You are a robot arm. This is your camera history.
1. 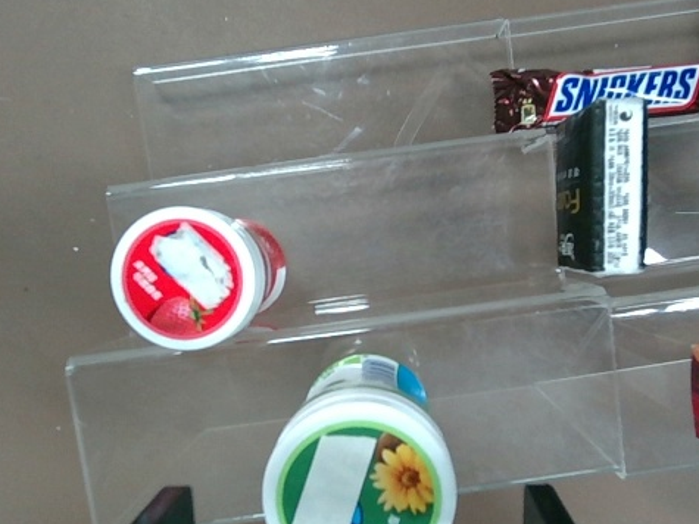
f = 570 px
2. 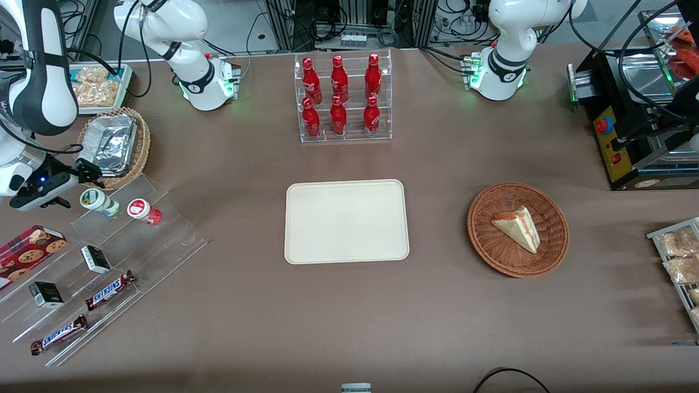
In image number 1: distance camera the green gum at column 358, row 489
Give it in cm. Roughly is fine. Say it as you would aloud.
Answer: fifteen centimetres
